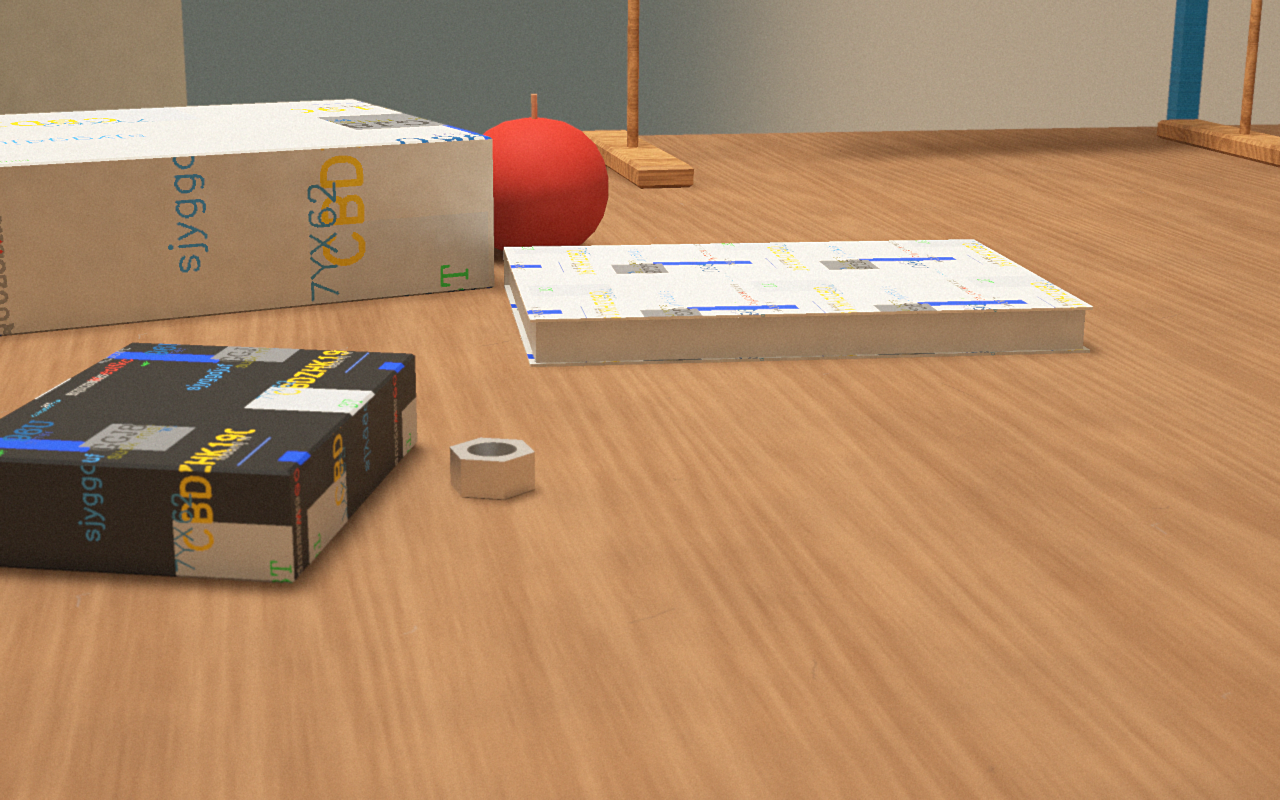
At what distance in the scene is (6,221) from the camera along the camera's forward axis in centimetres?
61.2

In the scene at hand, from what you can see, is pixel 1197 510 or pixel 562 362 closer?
pixel 1197 510

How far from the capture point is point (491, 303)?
0.679 m

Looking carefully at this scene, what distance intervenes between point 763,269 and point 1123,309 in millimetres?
136

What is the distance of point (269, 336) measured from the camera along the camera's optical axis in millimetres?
624

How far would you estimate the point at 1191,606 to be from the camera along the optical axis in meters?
0.389

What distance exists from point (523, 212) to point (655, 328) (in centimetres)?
16.6

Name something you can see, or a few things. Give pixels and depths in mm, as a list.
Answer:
- box (201, 460): 397 mm
- book (782, 303): 608 mm

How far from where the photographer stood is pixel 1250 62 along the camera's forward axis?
110.1 cm

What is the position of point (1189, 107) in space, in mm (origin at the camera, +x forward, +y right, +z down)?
(3700, 1118, -595)

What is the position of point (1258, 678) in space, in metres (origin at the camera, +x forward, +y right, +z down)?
(0.353, 0.120, 0.054)

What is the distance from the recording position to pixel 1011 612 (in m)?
0.385

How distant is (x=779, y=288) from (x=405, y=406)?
0.187m

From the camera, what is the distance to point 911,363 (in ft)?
1.951

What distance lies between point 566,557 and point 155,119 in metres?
0.397

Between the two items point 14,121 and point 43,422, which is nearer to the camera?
point 43,422

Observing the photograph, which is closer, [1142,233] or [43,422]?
[43,422]

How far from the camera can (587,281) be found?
641 millimetres
